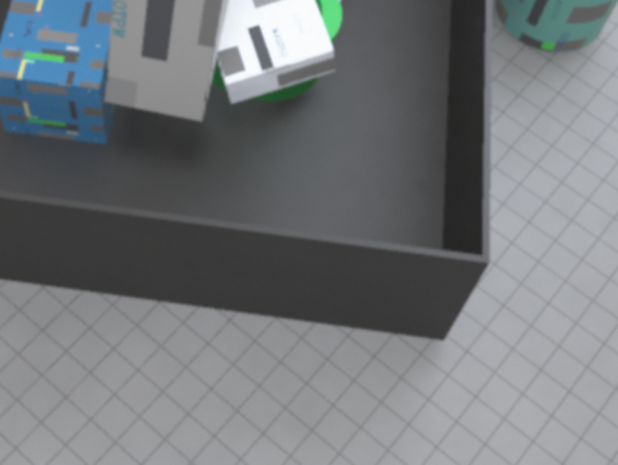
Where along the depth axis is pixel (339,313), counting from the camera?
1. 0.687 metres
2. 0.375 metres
1
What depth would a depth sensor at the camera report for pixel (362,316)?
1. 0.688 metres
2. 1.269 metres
1
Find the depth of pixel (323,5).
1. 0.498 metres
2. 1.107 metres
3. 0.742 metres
3
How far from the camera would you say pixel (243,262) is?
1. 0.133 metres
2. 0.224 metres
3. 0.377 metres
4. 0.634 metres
4
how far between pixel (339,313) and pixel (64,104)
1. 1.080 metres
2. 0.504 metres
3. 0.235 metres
3
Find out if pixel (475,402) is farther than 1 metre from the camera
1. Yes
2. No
2
